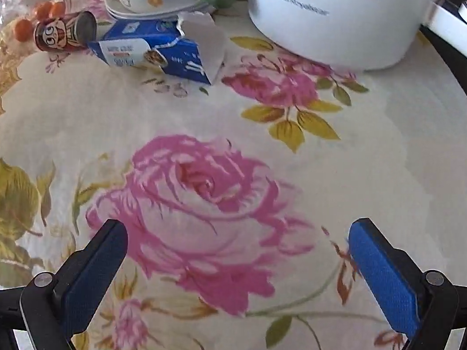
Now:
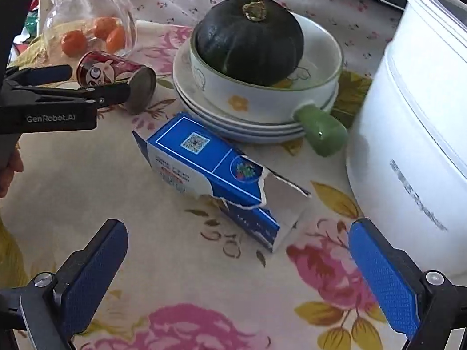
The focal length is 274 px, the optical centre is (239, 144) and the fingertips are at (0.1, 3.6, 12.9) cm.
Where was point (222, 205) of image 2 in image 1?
[161, 61]
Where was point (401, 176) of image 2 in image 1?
out of view
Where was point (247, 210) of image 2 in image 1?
[174, 45]
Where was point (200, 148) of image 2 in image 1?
[134, 28]
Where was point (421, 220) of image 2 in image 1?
[306, 16]
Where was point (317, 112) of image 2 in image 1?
out of view
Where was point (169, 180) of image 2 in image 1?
[121, 61]
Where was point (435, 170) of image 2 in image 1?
out of view
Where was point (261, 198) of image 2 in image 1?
[180, 33]
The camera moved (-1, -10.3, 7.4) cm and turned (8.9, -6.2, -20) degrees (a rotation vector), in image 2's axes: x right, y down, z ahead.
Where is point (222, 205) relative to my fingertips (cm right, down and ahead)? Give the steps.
Same point in image 1: (161, 61)
Lens distortion: too large to triangulate
Depth ≈ 19.9 cm
Right of the camera = (x - centre x) × depth / focal length = (222 - 239) × 19.9 / 274 = -1.2 cm
Down from the camera = (y - centre y) × depth / focal length = (205 - 144) × 19.9 / 274 = 4.4 cm
From the fingertips = (right, down, depth) - fingertips = (-1.2, 4.4, 19.9) - (0.1, 3.6, 12.9) = (-1.3, 0.8, 7.0) cm
Is that point where the fingertips would close? no
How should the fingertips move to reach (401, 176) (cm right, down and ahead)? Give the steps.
Same point in image 1: out of view, so can't triangulate
Depth ≈ 16.5 cm
Right of the camera ≈ 11.3 cm
Down from the camera ≈ 2.2 cm
From the fingertips = (right, down, depth) - fingertips = (11.3, 2.2, 16.5) - (0.1, 3.6, 12.9) = (11.2, -1.4, 3.6) cm
Is that point where the fingertips would close? no
